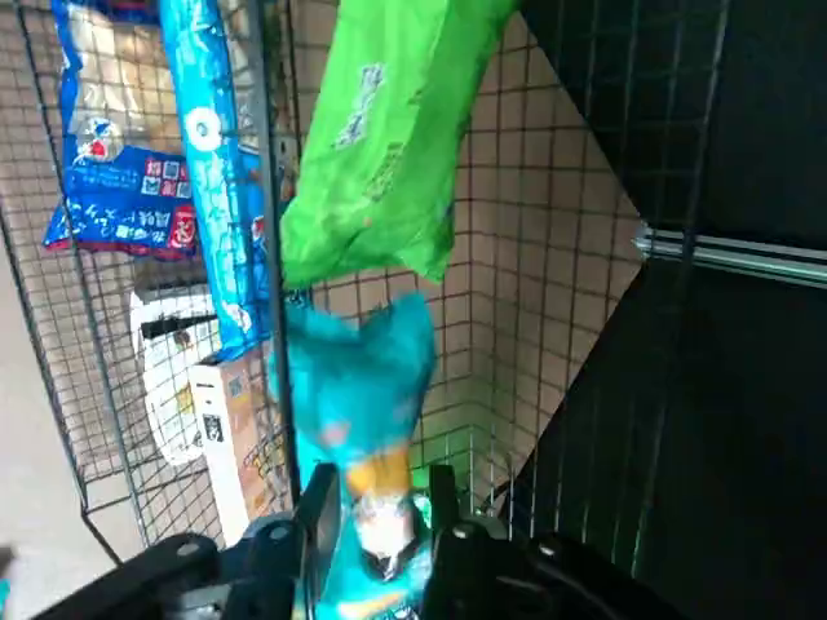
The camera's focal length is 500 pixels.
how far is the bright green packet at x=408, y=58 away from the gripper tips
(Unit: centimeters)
About 12 centimetres
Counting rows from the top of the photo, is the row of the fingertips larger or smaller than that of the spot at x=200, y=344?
Larger
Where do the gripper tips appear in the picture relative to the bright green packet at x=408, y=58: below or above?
Below
